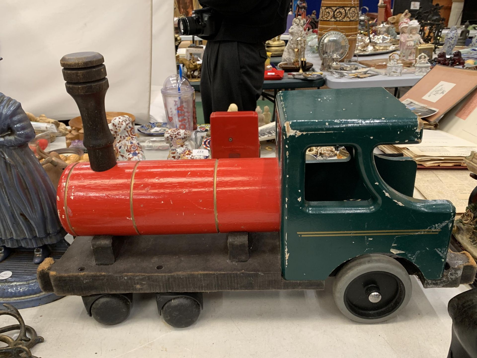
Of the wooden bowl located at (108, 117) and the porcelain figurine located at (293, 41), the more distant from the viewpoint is the porcelain figurine.
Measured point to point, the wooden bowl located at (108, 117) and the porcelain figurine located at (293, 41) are 3.8ft apart.
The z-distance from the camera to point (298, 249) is 4.5ft.
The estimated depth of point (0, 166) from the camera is 4.7ft.
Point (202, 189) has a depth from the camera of 4.6ft.
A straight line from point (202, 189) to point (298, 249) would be 0.9ft long.
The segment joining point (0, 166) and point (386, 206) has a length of 3.2ft.
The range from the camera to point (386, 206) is 4.4ft.
